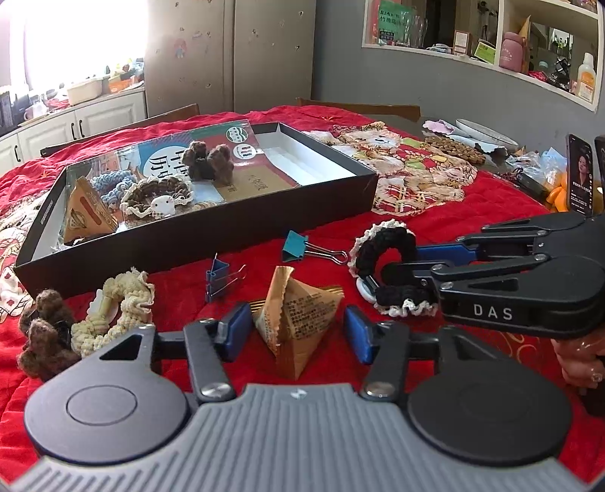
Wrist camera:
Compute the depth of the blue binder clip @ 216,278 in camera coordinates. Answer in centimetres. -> 16.8 centimetres
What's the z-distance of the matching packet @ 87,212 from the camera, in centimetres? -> 18.9 centimetres
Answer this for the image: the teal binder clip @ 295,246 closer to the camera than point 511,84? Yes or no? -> yes
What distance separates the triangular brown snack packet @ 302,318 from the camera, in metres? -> 0.130 metres
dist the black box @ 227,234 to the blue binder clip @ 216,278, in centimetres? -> 4.4 centimetres
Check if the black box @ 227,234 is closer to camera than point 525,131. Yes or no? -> yes
